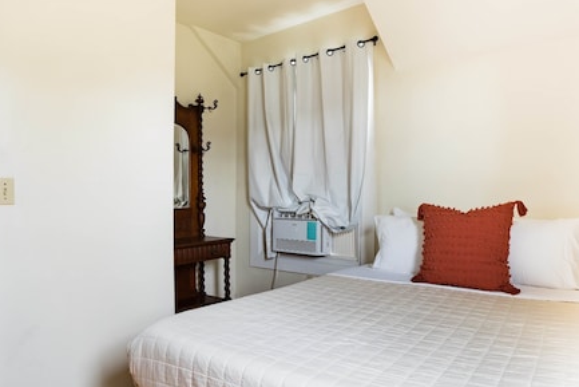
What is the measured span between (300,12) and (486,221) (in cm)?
227

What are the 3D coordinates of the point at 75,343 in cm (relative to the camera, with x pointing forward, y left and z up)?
(198, 101, -71)

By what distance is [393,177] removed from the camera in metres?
3.08

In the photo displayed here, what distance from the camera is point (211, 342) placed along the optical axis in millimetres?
1414

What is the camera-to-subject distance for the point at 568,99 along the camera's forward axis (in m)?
2.42

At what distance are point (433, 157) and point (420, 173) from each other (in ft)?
0.47

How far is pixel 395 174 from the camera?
3.08m

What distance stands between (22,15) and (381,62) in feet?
7.43

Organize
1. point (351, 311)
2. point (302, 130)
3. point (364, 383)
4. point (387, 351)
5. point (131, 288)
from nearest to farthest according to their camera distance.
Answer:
1. point (364, 383)
2. point (387, 351)
3. point (351, 311)
4. point (131, 288)
5. point (302, 130)

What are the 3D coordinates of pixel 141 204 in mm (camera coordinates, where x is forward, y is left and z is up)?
(2256, 787, -61)

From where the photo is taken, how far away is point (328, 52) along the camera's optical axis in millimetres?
3333

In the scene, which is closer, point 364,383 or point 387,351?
point 364,383

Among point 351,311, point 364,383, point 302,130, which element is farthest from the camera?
point 302,130

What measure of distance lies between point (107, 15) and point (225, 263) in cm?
207

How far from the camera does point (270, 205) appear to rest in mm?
3717

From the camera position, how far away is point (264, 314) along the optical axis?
1.73 meters

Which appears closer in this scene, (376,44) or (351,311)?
(351,311)

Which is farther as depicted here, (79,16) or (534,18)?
(534,18)

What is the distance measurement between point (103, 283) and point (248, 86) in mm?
2368

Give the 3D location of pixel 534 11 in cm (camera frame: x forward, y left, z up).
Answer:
(240, -142, 105)

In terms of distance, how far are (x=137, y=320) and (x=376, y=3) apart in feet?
7.90

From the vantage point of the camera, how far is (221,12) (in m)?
3.48

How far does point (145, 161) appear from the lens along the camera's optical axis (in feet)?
7.45
